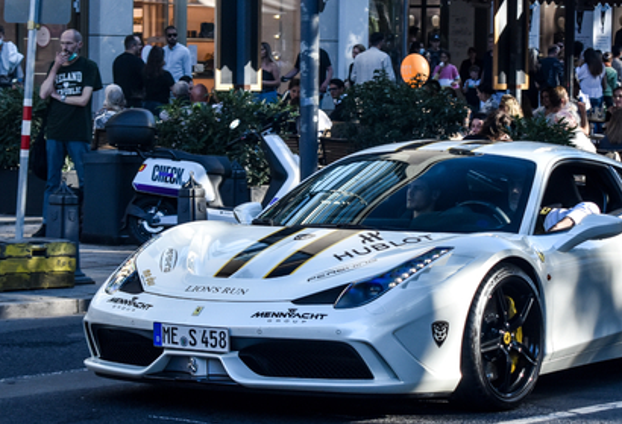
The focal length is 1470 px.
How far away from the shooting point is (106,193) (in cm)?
1390

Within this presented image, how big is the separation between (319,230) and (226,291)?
2.56ft

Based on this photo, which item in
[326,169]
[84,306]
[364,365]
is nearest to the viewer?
[364,365]

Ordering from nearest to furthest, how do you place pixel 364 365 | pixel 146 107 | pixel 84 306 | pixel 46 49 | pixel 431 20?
pixel 364 365 < pixel 84 306 < pixel 146 107 < pixel 46 49 < pixel 431 20

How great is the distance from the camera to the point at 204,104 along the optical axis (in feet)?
50.9

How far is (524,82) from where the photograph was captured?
20675 millimetres

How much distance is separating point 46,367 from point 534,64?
17.8 meters

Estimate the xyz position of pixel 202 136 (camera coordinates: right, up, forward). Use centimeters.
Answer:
(-113, 79, 1525)

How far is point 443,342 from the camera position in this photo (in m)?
6.25

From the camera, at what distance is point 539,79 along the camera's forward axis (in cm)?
2430

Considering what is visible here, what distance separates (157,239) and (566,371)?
231 centimetres

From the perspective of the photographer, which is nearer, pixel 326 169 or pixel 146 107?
pixel 326 169

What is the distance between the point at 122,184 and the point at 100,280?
2.40m

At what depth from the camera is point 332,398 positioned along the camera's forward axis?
6.84 m

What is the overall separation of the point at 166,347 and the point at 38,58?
60.0 feet

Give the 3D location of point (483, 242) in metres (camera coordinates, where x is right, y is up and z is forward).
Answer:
(0.78, -0.14, 6.61)

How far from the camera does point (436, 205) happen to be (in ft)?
23.5

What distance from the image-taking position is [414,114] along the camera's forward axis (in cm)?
1500

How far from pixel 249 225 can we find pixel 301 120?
14.2 ft

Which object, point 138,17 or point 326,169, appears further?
point 138,17

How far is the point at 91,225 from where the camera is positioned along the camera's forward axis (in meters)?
14.1

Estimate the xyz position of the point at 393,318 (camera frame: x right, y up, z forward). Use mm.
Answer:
(344, -442, 6117)

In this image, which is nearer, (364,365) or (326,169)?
(364,365)
